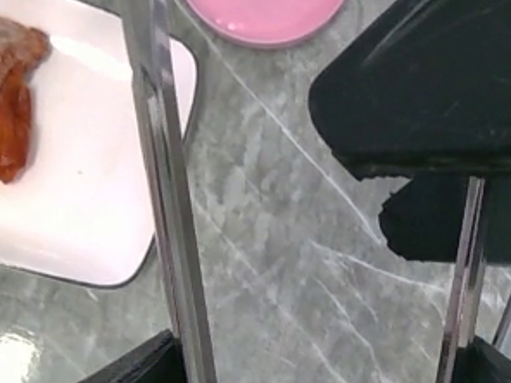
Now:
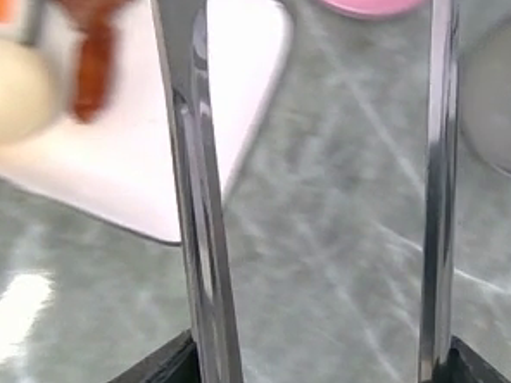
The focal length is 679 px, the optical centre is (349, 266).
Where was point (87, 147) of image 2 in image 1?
[14, 206]
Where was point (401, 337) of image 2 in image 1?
[349, 347]
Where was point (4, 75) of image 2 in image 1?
out of view
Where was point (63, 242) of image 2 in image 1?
[4, 299]
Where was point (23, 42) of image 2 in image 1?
out of view
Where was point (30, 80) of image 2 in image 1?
out of view
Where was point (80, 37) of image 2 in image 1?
out of view
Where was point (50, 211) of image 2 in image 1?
out of view
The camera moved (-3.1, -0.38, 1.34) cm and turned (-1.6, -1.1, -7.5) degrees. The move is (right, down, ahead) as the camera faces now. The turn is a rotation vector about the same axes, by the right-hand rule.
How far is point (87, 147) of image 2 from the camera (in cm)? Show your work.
Match in image 1: (14, 206)
Lens distortion: small
With the camera's turn undone = (14, 206) rotated by (1.6, 1.1, 7.5) degrees = (41, 145)
Shift in x = 41 − 87 = -46 px
Pixels from centre = 41 − 349 = -308 px
Depth = (focal length × move right − pixels from centre × move ahead) ÷ shift = (679 × (-3.1) − (-308) × 1.34) ÷ (-46) = (-2104.9 − (-412.72)) ÷ (-46) = -1692.18 ÷ (-46) = 36.8 cm
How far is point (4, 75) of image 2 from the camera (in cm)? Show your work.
Match in image 1: out of view, so can't triangulate
Depth by eye ≈ 31.9 cm
